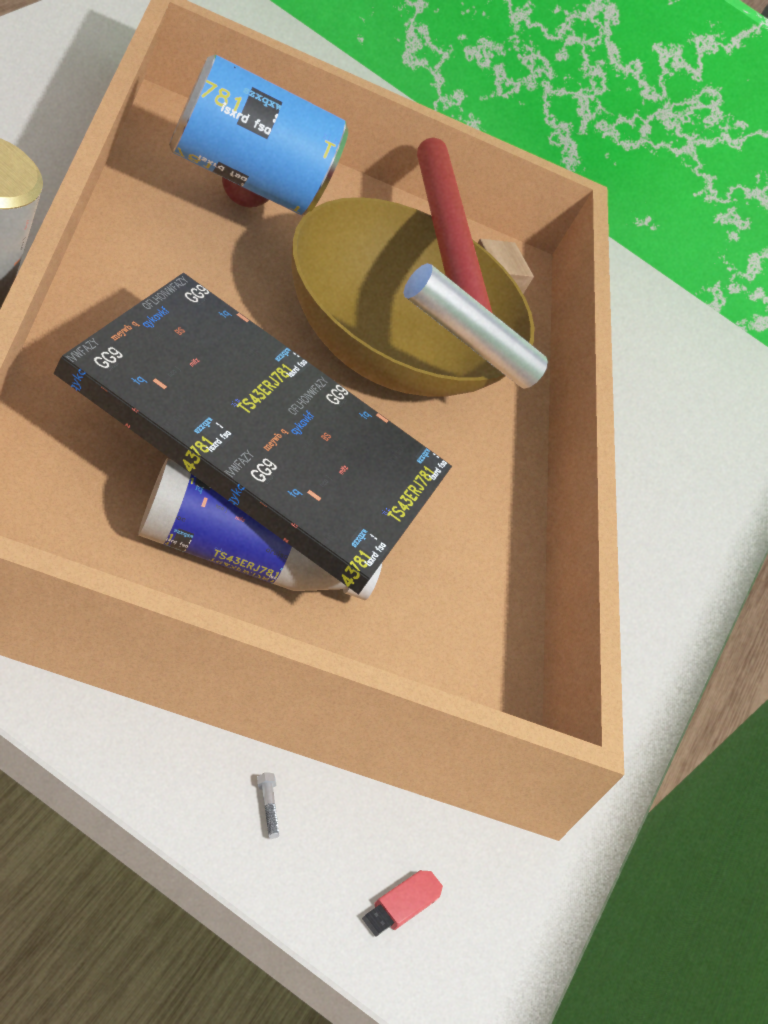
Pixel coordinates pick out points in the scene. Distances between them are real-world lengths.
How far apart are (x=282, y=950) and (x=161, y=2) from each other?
739 millimetres

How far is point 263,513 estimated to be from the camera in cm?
81.0

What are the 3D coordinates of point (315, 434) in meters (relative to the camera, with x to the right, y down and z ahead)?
(-0.042, -0.048, 0.876)

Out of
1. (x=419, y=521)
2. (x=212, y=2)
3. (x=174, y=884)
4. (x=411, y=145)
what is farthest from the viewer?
(x=212, y=2)

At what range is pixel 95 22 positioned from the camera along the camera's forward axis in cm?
119.2

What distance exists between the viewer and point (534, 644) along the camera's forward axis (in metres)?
0.92

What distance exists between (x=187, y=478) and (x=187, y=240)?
11.37 inches

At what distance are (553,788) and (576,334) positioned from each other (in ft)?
1.38

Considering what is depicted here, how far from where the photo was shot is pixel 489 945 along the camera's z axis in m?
0.76

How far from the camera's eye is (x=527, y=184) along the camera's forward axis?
1194mm

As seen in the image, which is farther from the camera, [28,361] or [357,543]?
[28,361]

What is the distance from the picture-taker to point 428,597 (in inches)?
35.72

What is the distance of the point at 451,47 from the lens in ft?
4.20

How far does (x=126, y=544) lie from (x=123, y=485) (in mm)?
46

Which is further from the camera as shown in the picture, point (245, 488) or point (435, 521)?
point (435, 521)

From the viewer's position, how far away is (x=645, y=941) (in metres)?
1.33

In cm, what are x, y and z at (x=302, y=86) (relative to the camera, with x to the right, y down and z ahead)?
(-6.6, -34.3, 115.2)
